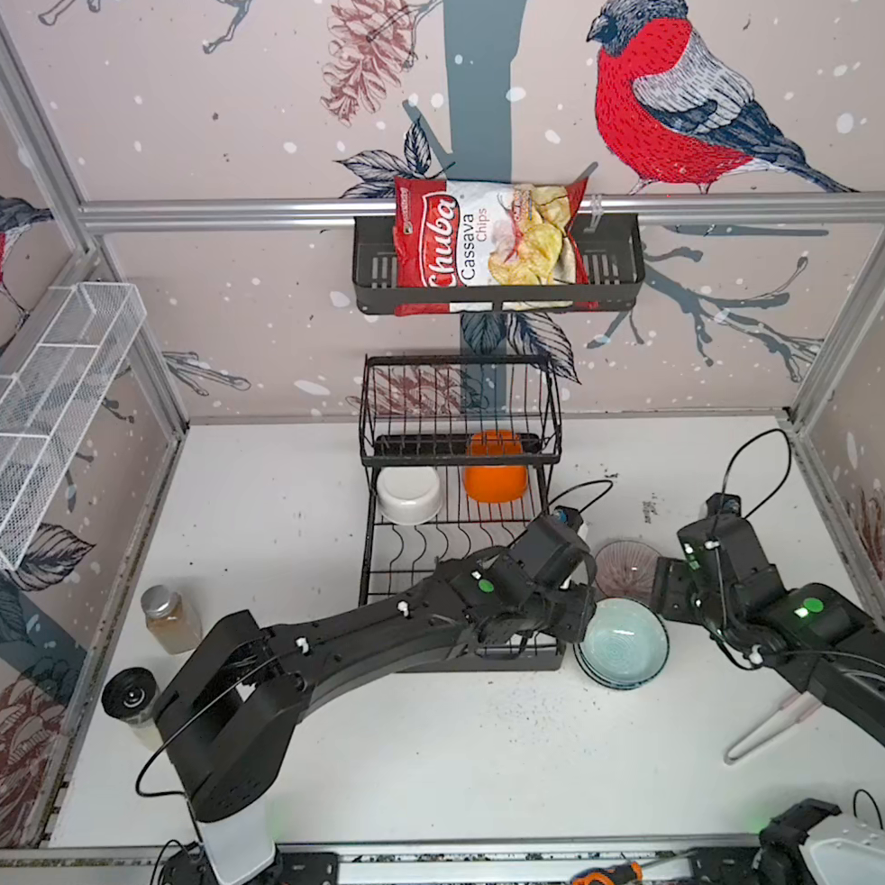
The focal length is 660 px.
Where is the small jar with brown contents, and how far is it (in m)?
(171, 620), 0.878 m
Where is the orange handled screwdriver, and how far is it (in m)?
(598, 881), 0.734 m
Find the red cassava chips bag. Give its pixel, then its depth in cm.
(461, 247), 88.4 cm
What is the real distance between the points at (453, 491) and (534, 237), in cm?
42.6
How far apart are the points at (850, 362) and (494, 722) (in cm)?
86.6
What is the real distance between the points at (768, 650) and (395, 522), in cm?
62.2
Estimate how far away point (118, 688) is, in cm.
78.9
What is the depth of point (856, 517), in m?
1.119
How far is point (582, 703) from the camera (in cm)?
88.8
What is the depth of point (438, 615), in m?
0.565
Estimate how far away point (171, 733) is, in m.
0.474
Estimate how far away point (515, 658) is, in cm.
70.4
